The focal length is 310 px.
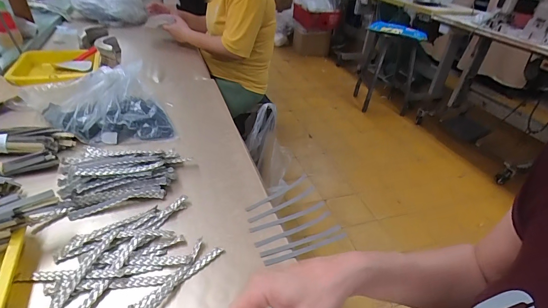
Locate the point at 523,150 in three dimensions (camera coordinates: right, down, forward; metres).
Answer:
(1.363, -0.019, 1.697)

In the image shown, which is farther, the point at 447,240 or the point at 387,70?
the point at 387,70

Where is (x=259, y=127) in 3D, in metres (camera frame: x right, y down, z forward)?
(-0.060, -0.108, 1.284)

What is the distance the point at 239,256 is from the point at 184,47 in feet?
3.183

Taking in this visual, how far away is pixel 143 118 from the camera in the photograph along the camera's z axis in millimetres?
652

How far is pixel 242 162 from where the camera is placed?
2.025 ft

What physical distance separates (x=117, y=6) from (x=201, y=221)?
1.274 meters

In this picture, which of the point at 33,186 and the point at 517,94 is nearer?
the point at 33,186

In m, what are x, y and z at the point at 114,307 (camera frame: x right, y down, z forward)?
(-0.189, 0.182, 0.370)

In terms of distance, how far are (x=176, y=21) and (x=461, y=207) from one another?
64.77 inches

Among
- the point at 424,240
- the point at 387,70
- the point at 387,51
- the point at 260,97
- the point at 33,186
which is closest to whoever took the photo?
the point at 33,186

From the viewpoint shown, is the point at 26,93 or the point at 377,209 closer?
the point at 26,93

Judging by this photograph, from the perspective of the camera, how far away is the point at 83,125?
23.92 inches

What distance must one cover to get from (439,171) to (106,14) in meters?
1.893

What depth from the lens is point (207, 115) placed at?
75.0 cm

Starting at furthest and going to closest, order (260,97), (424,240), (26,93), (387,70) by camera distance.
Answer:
(387,70) → (424,240) → (260,97) → (26,93)

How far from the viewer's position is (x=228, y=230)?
47.9 cm

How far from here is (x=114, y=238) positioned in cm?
43.6

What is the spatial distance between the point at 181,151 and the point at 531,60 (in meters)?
1.924

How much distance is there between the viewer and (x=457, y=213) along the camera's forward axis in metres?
1.624

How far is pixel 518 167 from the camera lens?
5.526ft

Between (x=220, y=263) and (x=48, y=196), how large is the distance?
251mm

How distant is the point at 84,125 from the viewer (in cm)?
60.8
